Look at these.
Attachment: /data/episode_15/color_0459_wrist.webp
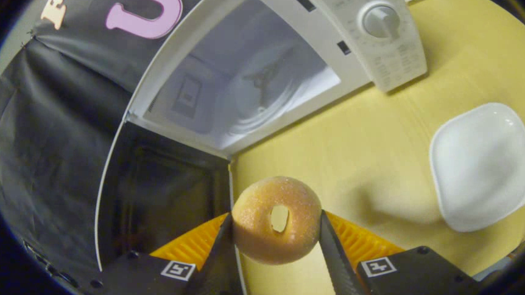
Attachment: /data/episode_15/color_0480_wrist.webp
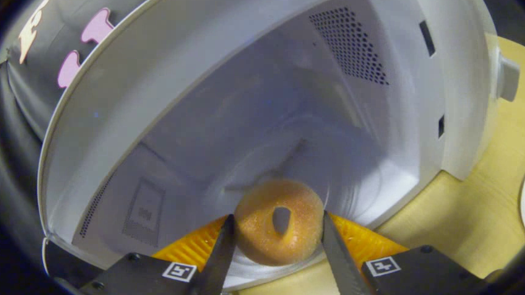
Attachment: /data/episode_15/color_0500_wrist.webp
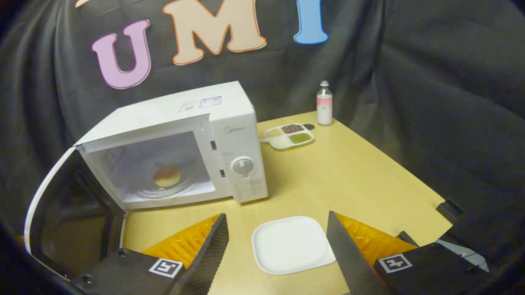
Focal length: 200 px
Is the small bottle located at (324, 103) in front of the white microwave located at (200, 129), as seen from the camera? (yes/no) no
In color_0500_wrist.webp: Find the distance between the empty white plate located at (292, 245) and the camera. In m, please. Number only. 0.326
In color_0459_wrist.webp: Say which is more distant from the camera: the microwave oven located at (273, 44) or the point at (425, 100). microwave oven located at (273, 44)
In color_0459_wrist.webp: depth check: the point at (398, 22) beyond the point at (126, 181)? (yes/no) no
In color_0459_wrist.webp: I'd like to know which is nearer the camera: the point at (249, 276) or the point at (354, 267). point at (354, 267)
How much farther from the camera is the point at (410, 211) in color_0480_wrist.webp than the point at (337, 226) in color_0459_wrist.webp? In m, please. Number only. 0.040
